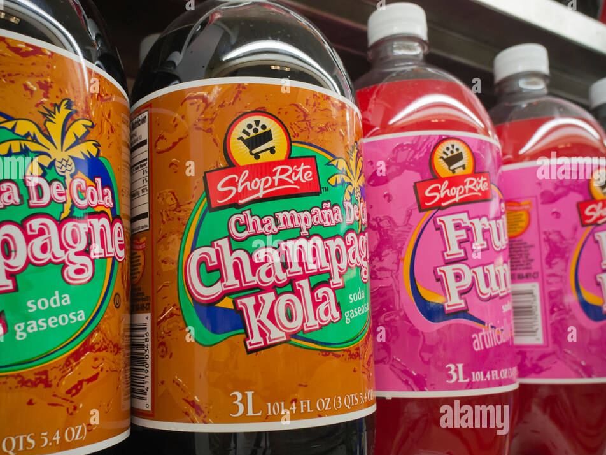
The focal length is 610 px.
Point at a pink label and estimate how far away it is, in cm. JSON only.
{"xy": [438, 266], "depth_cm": 36.7}
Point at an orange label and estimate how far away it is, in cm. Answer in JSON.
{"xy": [251, 258], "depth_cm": 29.7}
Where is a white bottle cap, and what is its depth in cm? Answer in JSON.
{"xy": [521, 60], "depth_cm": 47.6}
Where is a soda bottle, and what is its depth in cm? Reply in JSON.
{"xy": [564, 278], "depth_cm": 43.2}
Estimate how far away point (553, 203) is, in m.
0.44
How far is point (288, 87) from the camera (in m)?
0.31
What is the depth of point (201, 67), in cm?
32.0
